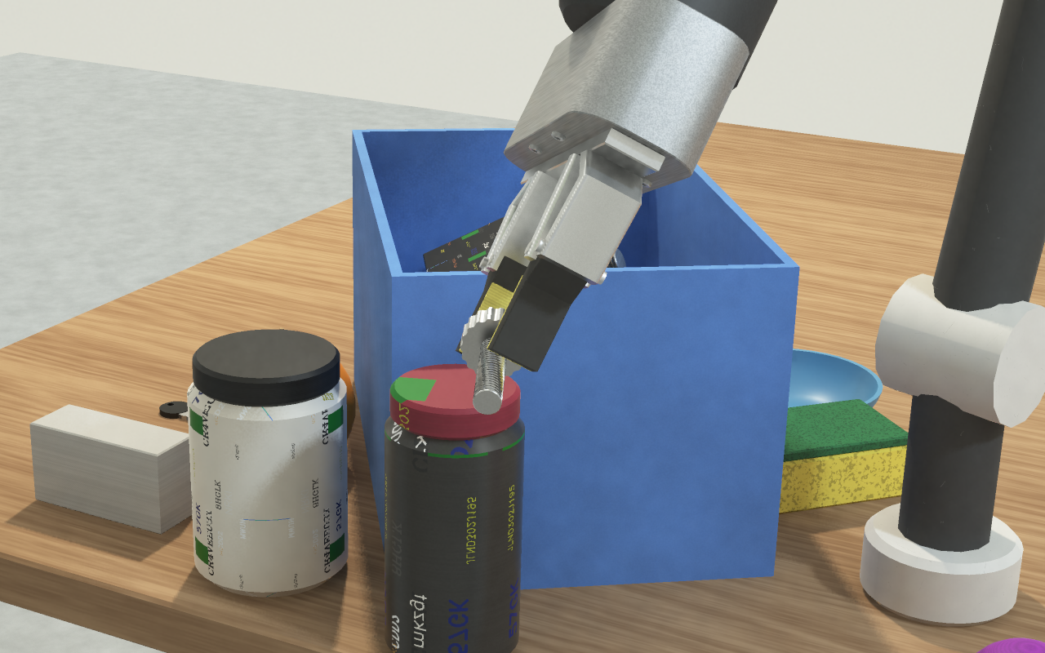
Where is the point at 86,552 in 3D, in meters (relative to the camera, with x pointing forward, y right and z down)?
(0.903, -0.230, 0.119)

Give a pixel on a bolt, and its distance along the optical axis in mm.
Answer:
(486, 360), 587 mm

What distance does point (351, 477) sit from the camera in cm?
99.9

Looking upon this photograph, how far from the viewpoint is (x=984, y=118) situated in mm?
815

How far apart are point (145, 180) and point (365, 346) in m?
4.239

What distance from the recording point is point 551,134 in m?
0.582

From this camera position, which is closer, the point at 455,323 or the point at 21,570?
the point at 455,323

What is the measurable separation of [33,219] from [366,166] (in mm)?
3910

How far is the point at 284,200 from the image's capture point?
16.219ft

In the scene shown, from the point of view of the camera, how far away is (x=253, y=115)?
5.952m

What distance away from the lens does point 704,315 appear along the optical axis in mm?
841

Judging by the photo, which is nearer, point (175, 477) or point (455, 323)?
point (455, 323)

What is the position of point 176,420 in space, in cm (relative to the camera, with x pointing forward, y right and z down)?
(107.1, -21.6, 5.9)

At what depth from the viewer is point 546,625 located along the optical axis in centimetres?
84.3

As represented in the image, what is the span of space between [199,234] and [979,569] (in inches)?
154.94

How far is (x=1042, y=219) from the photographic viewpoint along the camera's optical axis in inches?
32.03

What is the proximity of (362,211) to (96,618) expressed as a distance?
11.04 inches

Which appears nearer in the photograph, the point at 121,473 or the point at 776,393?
the point at 776,393
